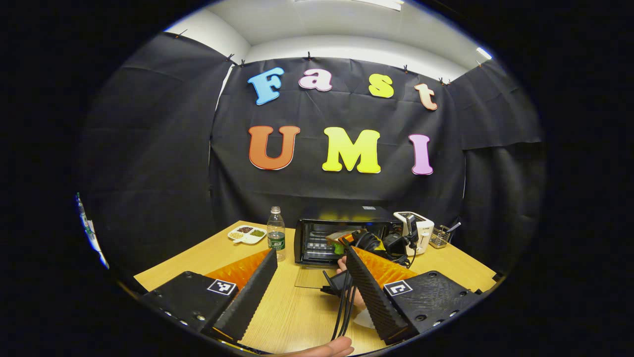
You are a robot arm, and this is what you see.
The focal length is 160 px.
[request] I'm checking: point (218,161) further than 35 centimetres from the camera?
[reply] Yep.
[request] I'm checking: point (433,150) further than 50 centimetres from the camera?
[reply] Yep.
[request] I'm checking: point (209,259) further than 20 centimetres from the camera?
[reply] Yep.
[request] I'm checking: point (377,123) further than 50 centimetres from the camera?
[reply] Yep.
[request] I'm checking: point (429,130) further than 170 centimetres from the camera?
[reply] Nope.
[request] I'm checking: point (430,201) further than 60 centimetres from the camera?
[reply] Yep.
